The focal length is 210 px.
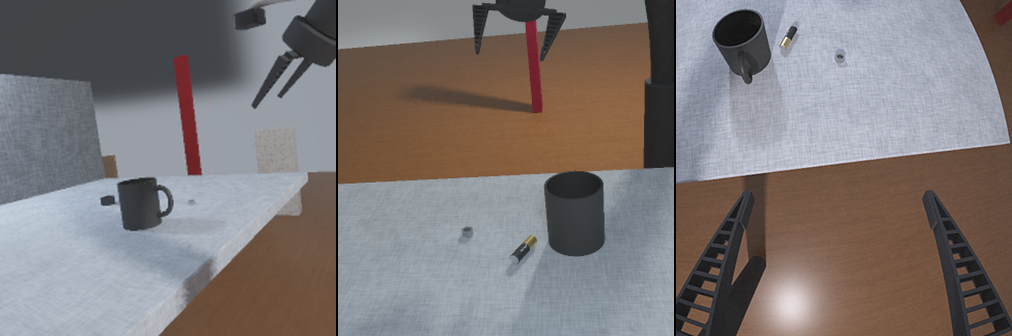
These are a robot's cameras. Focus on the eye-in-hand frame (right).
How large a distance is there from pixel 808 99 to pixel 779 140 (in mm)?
79

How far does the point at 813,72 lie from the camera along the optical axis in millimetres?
330

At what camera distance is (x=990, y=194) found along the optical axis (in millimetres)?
1190

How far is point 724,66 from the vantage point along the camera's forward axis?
303mm

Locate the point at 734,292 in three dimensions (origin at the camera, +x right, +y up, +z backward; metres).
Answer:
(-0.348, -0.407, -0.543)

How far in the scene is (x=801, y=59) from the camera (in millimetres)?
328

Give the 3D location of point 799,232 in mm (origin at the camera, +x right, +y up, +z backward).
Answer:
(-210, -305, -965)

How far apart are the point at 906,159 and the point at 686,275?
1361 mm

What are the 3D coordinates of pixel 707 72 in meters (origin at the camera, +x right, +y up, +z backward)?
(-0.240, 0.171, -0.296)

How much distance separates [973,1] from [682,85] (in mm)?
2426

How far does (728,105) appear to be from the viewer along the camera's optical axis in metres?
0.30

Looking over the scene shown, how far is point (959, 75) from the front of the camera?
387 mm

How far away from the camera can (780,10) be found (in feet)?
1.07

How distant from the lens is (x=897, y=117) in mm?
351

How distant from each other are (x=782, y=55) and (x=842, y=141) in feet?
0.61

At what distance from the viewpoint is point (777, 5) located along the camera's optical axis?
0.33 m
